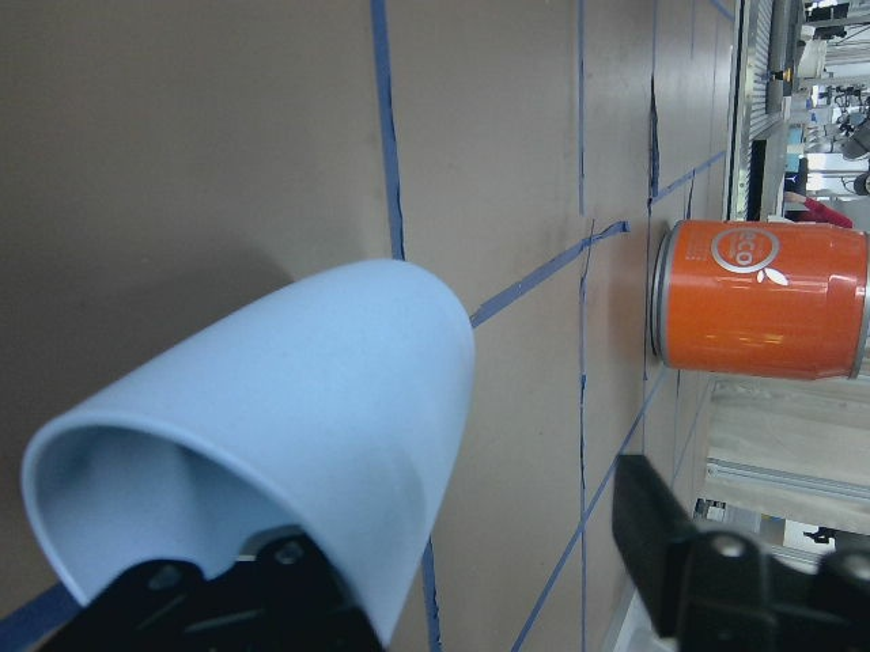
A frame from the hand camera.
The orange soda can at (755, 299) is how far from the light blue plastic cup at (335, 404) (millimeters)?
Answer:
631 millimeters
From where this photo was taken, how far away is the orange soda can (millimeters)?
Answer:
657 millimeters
